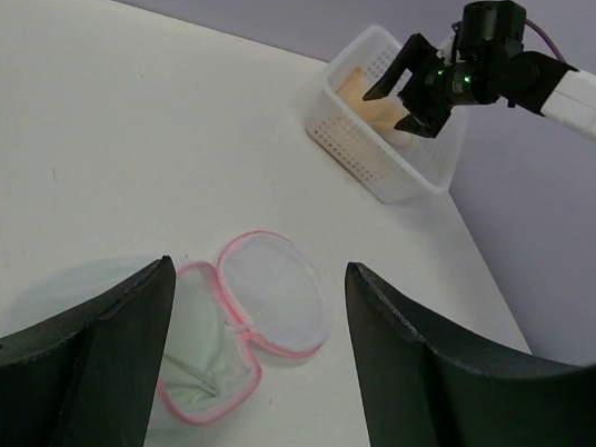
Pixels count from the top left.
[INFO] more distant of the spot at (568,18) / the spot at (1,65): spot at (568,18)
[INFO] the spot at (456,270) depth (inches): 30.5
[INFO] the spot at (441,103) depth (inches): 24.1
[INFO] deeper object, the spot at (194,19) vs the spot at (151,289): spot at (194,19)
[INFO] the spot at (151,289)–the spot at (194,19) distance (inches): 27.2
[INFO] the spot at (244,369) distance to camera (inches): 15.7
